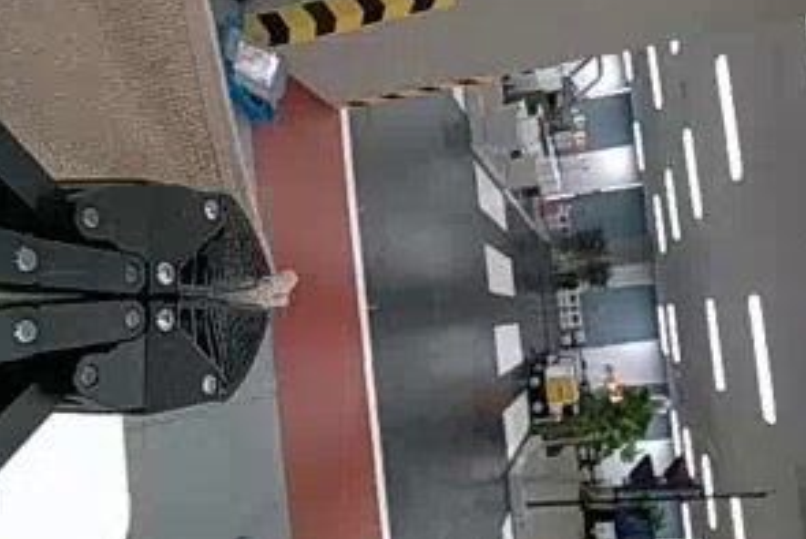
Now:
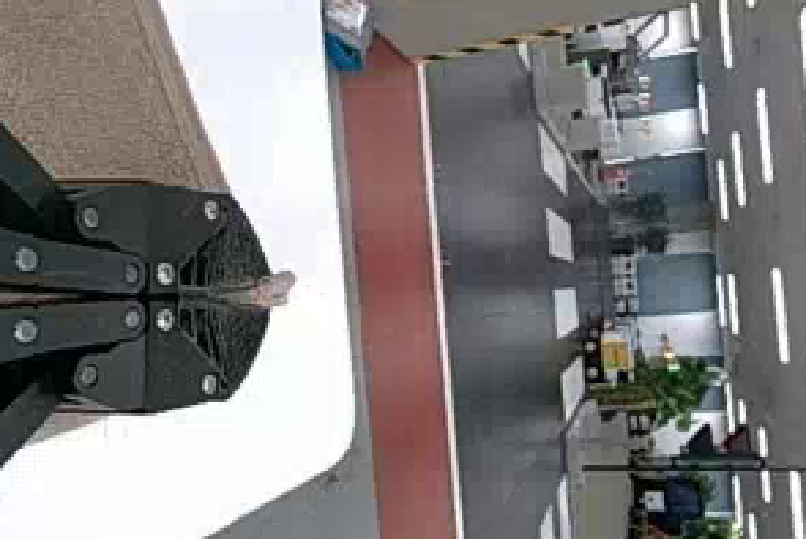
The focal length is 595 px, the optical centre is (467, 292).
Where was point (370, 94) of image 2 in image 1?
[286, 141]
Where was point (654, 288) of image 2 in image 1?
[599, 320]
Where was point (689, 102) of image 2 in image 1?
[626, 139]
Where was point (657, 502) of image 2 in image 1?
[608, 532]
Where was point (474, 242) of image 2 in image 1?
[403, 281]
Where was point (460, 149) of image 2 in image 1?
[389, 190]
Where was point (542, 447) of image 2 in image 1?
[484, 484]
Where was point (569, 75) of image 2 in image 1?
[504, 116]
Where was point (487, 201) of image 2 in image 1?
[420, 240]
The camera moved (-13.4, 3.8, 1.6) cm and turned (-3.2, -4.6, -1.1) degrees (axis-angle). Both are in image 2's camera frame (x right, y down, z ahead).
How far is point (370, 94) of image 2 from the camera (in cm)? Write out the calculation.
Same point in image 1: (286, 141)
Lens distortion: small
Corrected for the turn = (286, 141) rotated by (3.2, 4.6, 1.1) degrees = (338, 106)
Shift in x = 338 − 370 = -32 px
Pixels from centre = 338 − 467 = -129 px
Depth = (focal length × move right − pixels from centre × move ahead) / shift = (595 × (-13.4) − (-129) × 1.6) / (-32) = (-7973 − (-206.4)) / (-32) = -7766.6 / (-32) = 242.7 cm
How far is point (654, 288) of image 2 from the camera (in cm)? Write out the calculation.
Same point in image 1: (599, 320)
Lens distortion: small
Corrected for the turn = (599, 320) rotated by (3.2, 4.6, 1.1) degrees = (650, 290)
Shift in x = 650 − 654 = -4 px, too small to triangulate
Depth ≈ 1489.2 cm
